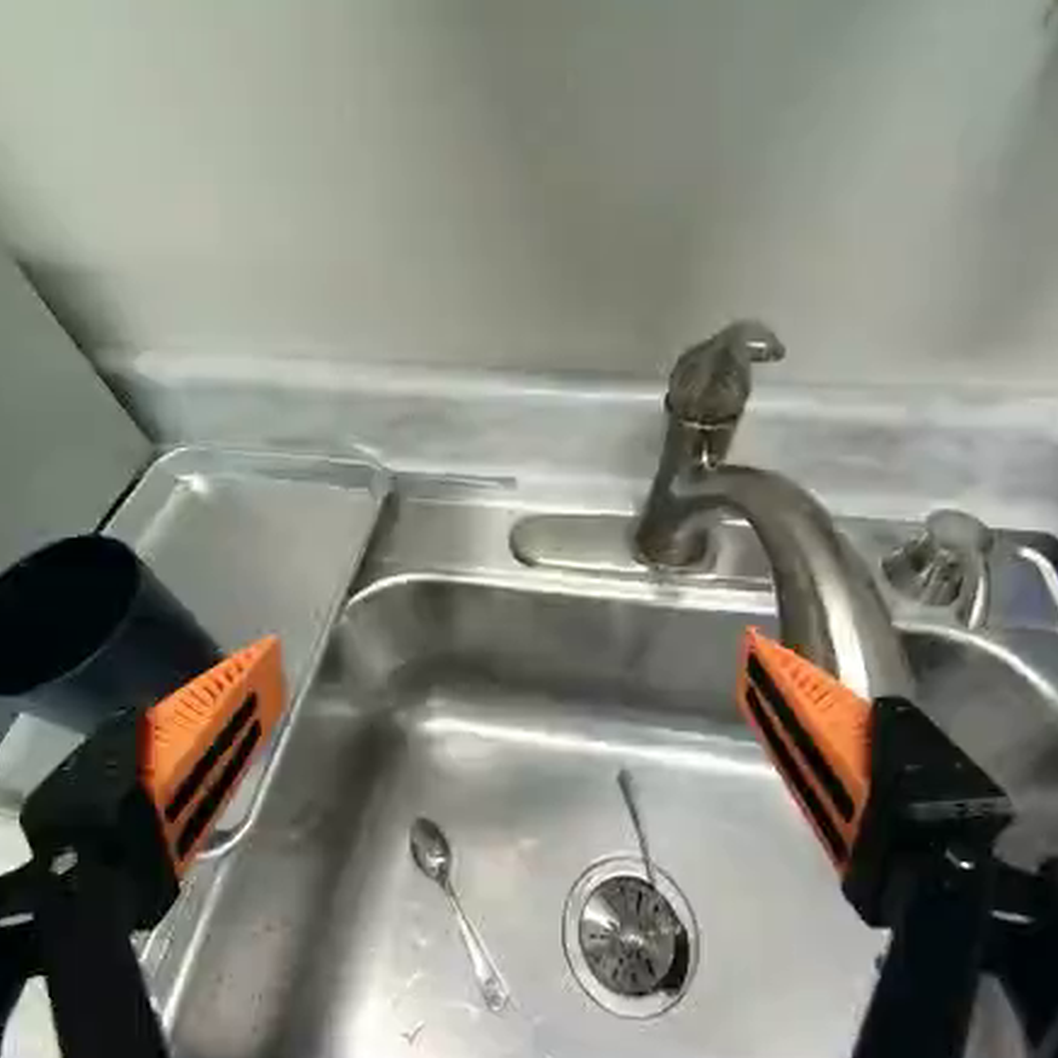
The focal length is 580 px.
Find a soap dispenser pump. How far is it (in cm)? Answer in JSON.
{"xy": [943, 562], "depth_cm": 42.3}
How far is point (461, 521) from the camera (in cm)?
51.7
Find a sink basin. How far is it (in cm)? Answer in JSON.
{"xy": [509, 763], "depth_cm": 57.0}
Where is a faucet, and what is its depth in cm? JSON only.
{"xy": [814, 567], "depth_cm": 23.0}
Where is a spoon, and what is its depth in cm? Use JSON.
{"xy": [458, 906], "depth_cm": 50.1}
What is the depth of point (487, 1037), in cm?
44.5
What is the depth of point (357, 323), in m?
0.48
